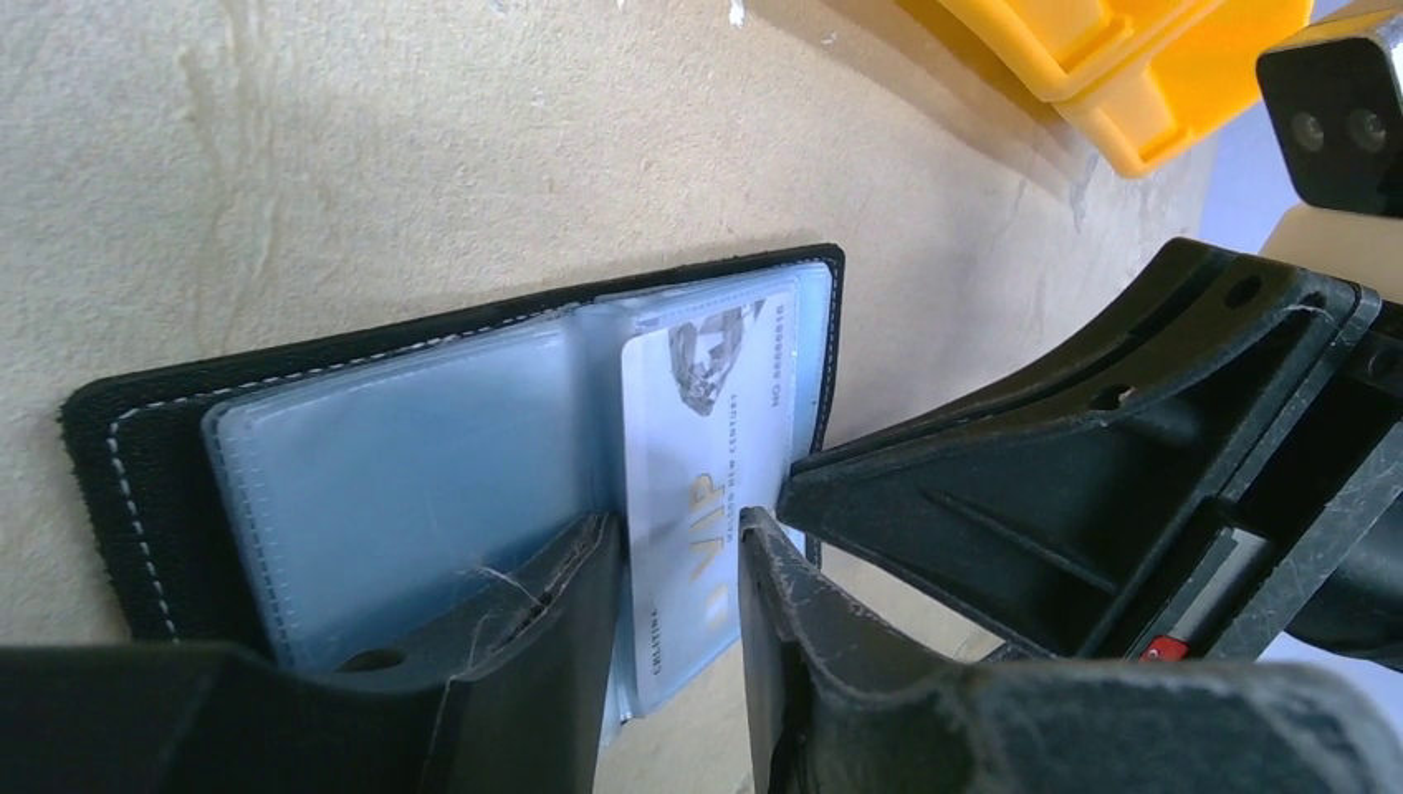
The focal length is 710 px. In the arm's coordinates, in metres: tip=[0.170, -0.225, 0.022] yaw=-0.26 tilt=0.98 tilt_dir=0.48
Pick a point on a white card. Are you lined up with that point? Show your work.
White card: pixel (708, 368)
Spot straight below the gripper: (664, 520)
Offset right in the image ~ 0.014 m
Offset up in the image ~ 0.031 m
Image right, in the arm's axes = (cos(yaw), sin(yaw)) = (cos(-0.26), sin(-0.26)) = (0.966, -0.257)
Image up, in the arm's axes = (-sin(yaw), cos(yaw)) = (0.257, 0.966)
Move = offset right * image right + offset up * image up = 0.014 * (0.966, -0.257) + 0.031 * (0.257, 0.966) = (0.021, 0.026) m
New position = tip + move = (0.170, -0.225) + (0.021, 0.026) = (0.191, -0.199) m
Length of the move = sqrt(0.021**2 + 0.026**2) = 0.033 m
Lined up (within 0.02 m)? 0.033 >= 0.02, so no
